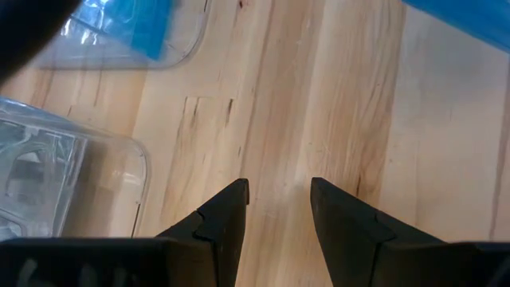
[request] In the photo, does the blue case at x=488, y=26 appear to the left of the hand? Write 1 for yes and 0 for no.
[reply] 0
[request] I want to know how far the blue case at x=488, y=26 is from the camera. Measure in m. Use a full sentence.
[reply] The distance between the lens and the blue case at x=488, y=26 is 0.123 m.
